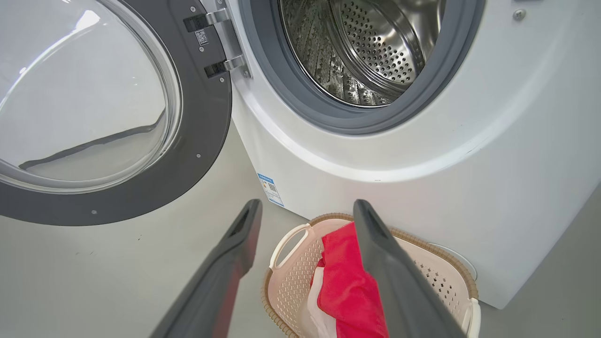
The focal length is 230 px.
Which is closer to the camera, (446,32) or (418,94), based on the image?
(446,32)

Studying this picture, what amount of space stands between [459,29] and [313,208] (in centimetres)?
43.9

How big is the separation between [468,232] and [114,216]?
23.41 inches

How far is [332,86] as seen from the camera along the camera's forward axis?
58.8cm

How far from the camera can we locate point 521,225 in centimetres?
25.7

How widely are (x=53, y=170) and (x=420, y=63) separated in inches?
31.14

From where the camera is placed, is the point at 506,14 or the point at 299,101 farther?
the point at 299,101

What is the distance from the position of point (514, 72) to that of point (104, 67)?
0.50m

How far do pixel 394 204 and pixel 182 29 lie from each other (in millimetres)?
446

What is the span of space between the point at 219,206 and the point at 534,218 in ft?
2.55

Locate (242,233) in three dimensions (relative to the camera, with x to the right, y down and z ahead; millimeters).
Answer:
(-20, 23, 80)

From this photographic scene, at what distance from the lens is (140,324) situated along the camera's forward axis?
508mm

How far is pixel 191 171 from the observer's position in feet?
1.51

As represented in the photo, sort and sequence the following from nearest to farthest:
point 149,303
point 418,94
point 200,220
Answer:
1. point 418,94
2. point 149,303
3. point 200,220

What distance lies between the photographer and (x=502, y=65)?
0.20m

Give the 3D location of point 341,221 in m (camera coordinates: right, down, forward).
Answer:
(0.084, 0.104, 0.448)

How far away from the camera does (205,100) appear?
420 millimetres

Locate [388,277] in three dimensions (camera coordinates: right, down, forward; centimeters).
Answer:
(2.6, 3.2, 6.6)

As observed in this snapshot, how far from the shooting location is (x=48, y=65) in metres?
0.29

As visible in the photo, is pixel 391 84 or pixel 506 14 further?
pixel 391 84

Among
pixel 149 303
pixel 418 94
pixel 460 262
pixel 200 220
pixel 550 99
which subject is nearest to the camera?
pixel 550 99

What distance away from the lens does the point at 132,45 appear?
331mm

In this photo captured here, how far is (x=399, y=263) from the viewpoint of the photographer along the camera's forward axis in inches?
2.57
